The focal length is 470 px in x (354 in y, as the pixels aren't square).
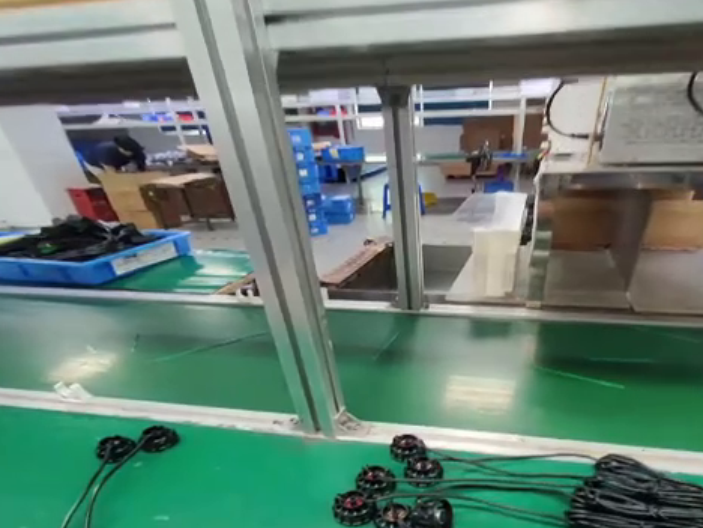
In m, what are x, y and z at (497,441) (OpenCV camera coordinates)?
(0.157, 0.253, 0.458)

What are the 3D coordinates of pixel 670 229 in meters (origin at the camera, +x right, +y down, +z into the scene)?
(0.828, -0.127, 1.195)

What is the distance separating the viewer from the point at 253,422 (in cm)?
55.6

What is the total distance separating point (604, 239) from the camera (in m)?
1.248

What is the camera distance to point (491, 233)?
91.7 centimetres

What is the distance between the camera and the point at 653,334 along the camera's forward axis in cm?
71.1

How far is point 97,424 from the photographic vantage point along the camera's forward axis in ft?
1.992

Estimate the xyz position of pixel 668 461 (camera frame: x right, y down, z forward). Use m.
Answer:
(0.309, 0.248, 0.378)

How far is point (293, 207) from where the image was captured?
419 mm

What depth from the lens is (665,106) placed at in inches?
28.49

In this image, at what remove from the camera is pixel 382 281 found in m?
1.455

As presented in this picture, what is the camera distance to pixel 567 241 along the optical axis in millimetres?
1252
